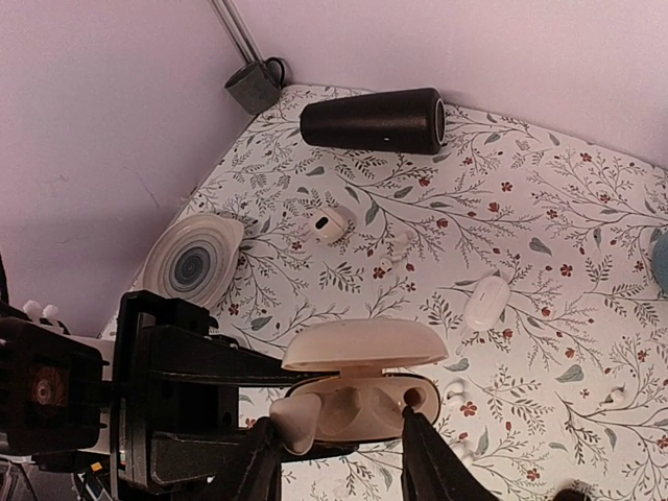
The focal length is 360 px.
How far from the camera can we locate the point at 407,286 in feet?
1.380

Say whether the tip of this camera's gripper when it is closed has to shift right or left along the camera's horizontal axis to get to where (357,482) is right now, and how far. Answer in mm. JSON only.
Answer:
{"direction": "right", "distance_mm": 23}

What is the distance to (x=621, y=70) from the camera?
31.1 cm

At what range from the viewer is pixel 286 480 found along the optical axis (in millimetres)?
345

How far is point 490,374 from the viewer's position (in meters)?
0.342

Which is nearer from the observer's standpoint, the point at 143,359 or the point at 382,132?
the point at 143,359

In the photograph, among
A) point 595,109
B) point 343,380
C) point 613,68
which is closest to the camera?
point 343,380

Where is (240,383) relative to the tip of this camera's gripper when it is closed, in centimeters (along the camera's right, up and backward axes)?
(-3.8, 0.0, -3.4)

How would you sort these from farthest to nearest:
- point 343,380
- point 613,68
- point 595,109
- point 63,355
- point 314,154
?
point 314,154
point 595,109
point 613,68
point 343,380
point 63,355

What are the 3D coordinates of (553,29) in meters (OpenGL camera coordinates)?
(0.276, 0.276, -0.331)

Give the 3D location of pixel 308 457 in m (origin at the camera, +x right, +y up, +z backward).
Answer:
(-0.010, -0.075, -0.113)

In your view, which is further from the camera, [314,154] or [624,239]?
[314,154]

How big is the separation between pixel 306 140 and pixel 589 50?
440 mm

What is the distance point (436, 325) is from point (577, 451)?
0.219 metres

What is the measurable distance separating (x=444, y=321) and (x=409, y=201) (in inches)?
6.87

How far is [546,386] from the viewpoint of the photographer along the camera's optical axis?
0.313 meters

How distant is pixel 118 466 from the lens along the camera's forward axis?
4.35 inches

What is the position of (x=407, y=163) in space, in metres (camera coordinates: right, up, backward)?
(0.108, 0.127, -0.512)

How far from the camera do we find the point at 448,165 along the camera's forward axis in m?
0.487

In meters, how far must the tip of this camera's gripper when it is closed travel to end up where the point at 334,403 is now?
0.015

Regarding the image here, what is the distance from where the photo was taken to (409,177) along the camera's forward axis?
0.497m

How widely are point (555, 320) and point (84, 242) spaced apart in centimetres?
72.9

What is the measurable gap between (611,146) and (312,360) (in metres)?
0.563

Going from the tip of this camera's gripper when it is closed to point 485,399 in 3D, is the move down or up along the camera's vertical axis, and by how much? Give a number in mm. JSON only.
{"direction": "down", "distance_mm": 107}

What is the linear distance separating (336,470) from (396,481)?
67 mm

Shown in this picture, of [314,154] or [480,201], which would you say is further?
[314,154]

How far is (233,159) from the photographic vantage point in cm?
64.2
